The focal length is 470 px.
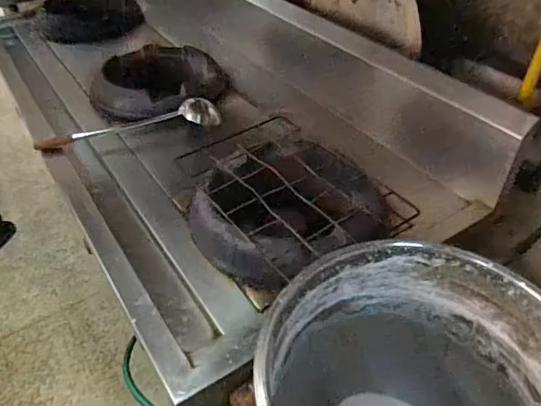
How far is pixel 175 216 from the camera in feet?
3.426

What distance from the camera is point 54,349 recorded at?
169.8cm

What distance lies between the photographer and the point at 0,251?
2026 millimetres

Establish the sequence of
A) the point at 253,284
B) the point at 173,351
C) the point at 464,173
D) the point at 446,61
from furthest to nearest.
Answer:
the point at 446,61 → the point at 464,173 → the point at 253,284 → the point at 173,351

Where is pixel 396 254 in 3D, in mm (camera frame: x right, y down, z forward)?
(169, 69, 630)

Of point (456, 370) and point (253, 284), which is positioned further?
point (253, 284)

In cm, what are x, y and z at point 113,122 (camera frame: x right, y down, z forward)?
(-47.5, -24.3, 139.7)

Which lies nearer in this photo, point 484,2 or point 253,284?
point 253,284

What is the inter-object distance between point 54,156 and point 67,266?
31.32 inches

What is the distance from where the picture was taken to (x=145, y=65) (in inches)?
56.29

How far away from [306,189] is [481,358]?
47.4 cm

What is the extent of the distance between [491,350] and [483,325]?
40 millimetres

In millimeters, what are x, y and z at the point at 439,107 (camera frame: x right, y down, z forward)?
(375, -211, 1042)

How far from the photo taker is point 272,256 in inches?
34.71

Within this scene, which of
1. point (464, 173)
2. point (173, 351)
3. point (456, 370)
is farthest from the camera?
point (464, 173)

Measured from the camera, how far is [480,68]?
118.5 centimetres

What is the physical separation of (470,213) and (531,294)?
19.16 inches

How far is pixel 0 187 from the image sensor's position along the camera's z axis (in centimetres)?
235.7

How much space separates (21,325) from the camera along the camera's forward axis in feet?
5.822

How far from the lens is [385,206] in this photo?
3.254ft

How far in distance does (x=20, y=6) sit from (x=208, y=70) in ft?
4.068

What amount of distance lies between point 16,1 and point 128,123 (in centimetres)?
128.0

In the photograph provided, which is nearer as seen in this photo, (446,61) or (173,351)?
(173,351)
